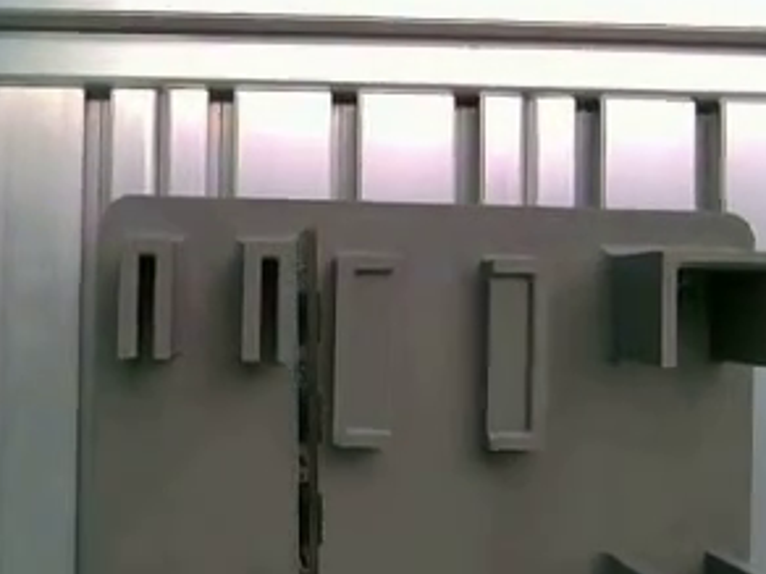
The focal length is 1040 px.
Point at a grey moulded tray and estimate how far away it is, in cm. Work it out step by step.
Position in the image: (541, 431)
Endpoints: (81, 491), (747, 510)
Size in the image = √((747 − 81)² + (510 − 491)²) = 666 px
True size ≈ 21.0 cm
Distance from the camera = focal length × true size ÷ size in the image = 1040 × 21.0 ÷ 666 = 32.8 cm
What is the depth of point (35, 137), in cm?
33.1
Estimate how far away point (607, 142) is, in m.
0.336
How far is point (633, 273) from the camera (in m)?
0.309
